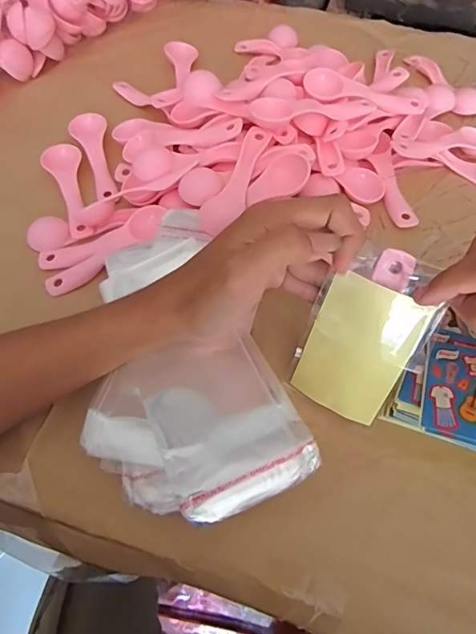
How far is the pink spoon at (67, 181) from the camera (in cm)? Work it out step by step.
Edges: (54, 145), (91, 234)
Actual span parallel to the image plane ≈ 8.5 cm
Apparent span = √((91 - 54)² + (234 - 145)²) = 96 px
Focal length ≈ 450 px
Depth = focal length · actual span / apparent span = 450 · 8.5 / 96 = 39.8 cm
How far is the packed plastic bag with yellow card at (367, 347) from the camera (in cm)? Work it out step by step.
Edges: (414, 256), (315, 402)
Actual span parallel to the image plane ≈ 10.8 cm
Apparent span = √((414 - 315)² + (402 - 256)²) = 176 px
Depth = focal length · actual span / apparent span = 450 · 10.8 / 176 = 27.6 cm
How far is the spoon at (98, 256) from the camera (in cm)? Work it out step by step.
Edges: (45, 286), (166, 211)
Actual span parallel to the image plane ≈ 11.4 cm
Apparent span = √((166 - 45)² + (286 - 211)²) = 142 px
Depth = focal length · actual span / apparent span = 450 · 11.4 / 142 = 36.1 cm
